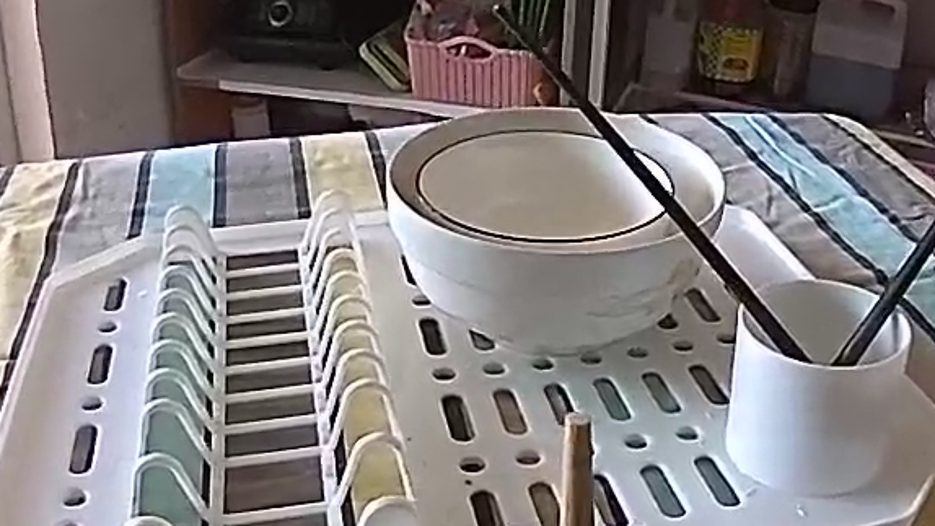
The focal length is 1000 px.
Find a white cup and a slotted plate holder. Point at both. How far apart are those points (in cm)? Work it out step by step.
White cup: at (807, 429), depth ~ 36.6 cm
Slotted plate holder: at (246, 437), depth ~ 39.6 cm
Gap in the image plane ~ 22.3 cm
Depth gap = 39.6 - 36.6 = 3.0 cm
Straight-line distance = sqrt(gap in the image plane**2 + depth gap**2) = sqrt(22.3**2 + 3.0**2) = 22.5 cm
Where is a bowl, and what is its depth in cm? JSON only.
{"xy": [535, 179], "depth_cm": 49.1}
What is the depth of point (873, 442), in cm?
37.5
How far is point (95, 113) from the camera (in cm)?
144.5
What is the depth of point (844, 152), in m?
0.72
